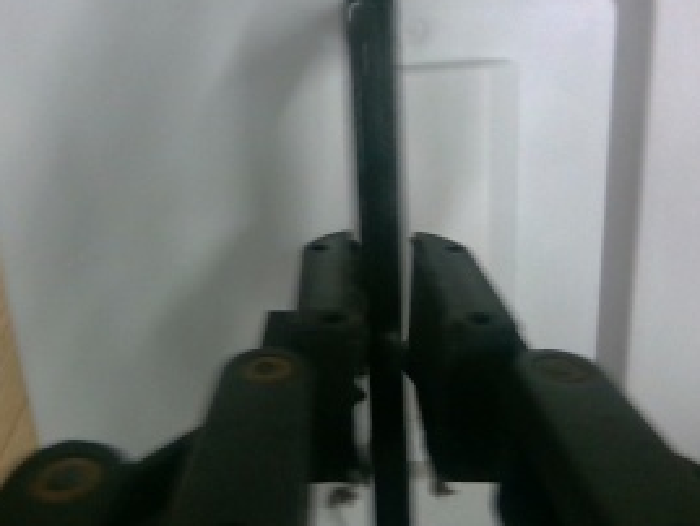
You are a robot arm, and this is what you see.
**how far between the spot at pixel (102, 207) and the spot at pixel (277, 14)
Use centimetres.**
Roughly 5.6 centimetres in a straight line.

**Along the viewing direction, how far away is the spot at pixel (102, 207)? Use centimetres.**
The depth is 12.4 centimetres.

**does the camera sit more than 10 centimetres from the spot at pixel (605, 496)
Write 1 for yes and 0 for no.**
0

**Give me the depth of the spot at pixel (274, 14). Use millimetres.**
It's roughly 117 millimetres from the lens.

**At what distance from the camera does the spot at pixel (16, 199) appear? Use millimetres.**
Close to 123 millimetres.

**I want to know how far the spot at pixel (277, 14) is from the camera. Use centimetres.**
Its depth is about 11.7 centimetres.

